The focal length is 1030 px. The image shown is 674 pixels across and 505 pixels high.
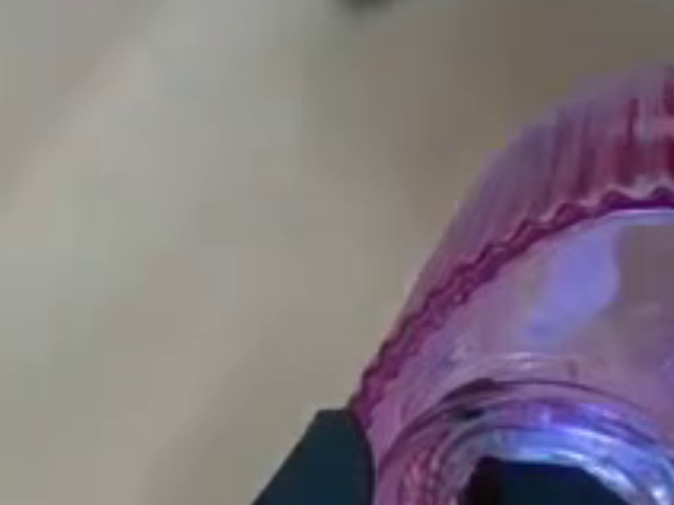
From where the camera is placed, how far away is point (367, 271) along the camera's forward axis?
38.6 centimetres

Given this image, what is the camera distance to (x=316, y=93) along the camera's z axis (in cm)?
38.6

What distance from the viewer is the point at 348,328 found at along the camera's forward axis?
1.251 ft

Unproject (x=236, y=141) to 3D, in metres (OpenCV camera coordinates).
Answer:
(-0.036, -0.040, 0.373)

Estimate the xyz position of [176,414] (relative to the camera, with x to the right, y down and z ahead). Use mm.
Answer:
(-56, 56, 356)

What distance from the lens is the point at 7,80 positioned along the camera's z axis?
34.6 centimetres

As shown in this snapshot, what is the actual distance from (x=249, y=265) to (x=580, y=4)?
18.1cm

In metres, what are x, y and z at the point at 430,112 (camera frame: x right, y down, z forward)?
(0.036, -0.054, 0.402)

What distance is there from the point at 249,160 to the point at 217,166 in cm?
1.2

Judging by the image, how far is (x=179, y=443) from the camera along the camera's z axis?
35.6 centimetres

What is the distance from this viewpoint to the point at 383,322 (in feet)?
1.269

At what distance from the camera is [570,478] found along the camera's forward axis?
87mm

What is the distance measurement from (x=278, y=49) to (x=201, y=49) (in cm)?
2.9

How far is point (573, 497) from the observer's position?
0.273ft

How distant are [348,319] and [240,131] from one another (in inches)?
3.12

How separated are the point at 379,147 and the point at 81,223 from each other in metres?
0.116

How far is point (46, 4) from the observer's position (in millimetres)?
353
